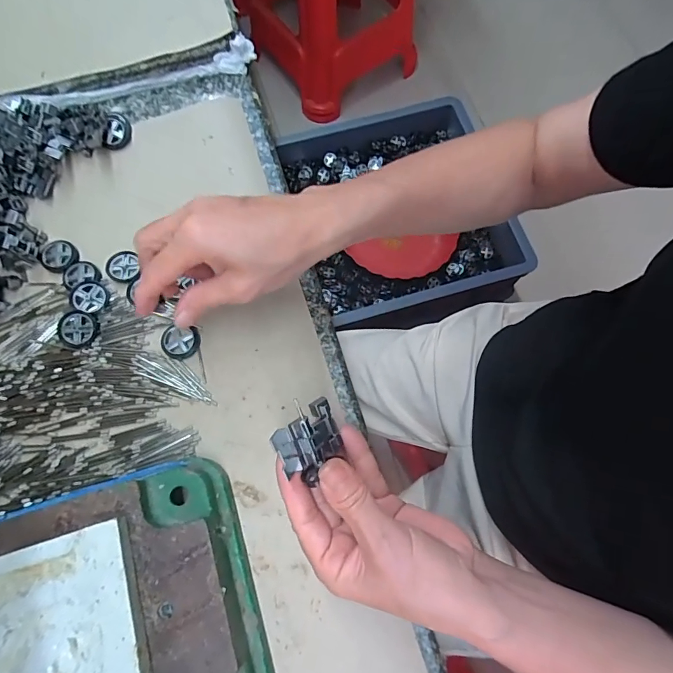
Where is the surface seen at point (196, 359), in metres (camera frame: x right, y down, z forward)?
(-0.106, 0.018, 0.323)

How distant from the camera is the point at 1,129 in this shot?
355mm

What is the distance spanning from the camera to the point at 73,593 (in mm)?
223

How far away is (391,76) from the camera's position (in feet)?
4.189

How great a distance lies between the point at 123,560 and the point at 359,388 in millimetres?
357

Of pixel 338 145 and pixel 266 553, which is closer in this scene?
pixel 266 553

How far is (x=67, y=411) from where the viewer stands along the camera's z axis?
0.309 meters

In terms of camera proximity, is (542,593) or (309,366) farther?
(309,366)

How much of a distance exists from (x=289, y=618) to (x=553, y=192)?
0.370 m

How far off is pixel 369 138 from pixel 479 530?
0.767m

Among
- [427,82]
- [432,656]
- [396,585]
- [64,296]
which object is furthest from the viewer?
[427,82]

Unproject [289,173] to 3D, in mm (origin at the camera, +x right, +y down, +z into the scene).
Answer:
(-93, -329, 884)

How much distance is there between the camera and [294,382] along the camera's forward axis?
0.316m

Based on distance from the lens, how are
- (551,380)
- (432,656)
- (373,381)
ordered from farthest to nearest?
(373,381), (551,380), (432,656)

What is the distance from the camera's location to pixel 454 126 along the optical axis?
3.037 ft

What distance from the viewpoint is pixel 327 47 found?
3.774ft

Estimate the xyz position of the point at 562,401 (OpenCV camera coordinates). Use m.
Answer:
(0.211, 0.061, 0.382)

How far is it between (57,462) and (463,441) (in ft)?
1.254

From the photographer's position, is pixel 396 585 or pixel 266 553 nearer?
pixel 396 585

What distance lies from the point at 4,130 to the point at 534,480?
53.4 centimetres

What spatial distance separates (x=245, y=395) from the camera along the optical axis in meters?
0.312

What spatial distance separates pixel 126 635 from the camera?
216mm
